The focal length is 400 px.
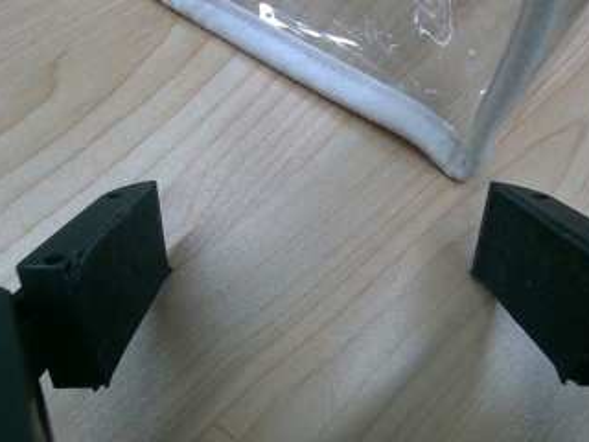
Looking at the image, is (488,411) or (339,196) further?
(339,196)

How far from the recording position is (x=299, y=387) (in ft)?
0.309

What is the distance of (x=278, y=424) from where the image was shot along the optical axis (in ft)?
0.299

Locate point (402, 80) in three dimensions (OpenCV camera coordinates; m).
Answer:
(0.035, -0.046, 0.130)

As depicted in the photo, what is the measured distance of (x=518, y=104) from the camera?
0.124 meters

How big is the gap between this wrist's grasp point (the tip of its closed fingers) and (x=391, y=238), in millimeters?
23

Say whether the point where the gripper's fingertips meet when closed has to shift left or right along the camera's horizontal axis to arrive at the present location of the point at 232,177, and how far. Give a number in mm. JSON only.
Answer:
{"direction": "left", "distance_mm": 23}

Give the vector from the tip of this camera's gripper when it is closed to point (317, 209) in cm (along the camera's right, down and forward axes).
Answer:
(0.1, 0.1, 0.4)

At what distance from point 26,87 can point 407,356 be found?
138mm

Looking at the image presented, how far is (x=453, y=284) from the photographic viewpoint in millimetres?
104

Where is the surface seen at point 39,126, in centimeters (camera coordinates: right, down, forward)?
(-7.7, -2.9, 12.0)

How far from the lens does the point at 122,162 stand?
0.116 meters

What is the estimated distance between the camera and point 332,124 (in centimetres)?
12.3

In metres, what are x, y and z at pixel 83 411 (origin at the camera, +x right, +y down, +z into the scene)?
(-0.048, 0.044, 0.091)

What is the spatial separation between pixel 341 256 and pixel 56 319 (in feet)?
0.219

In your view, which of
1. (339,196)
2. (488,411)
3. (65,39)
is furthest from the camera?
(65,39)

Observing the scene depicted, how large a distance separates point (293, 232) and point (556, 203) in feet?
0.199

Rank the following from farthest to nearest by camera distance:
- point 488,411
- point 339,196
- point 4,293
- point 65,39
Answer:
point 65,39 > point 339,196 > point 488,411 > point 4,293

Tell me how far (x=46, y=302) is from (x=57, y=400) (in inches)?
1.71

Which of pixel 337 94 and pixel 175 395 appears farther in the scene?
pixel 337 94

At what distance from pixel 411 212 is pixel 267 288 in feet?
0.148

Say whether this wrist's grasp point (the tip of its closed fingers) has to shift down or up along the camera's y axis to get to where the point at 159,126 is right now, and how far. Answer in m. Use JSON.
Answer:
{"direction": "up", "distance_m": 0.024}

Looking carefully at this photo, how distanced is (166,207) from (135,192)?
2.6 centimetres

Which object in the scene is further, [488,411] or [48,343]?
[488,411]

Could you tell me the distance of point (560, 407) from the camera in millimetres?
93

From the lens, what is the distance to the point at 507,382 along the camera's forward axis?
0.095m

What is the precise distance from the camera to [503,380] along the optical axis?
9.5cm
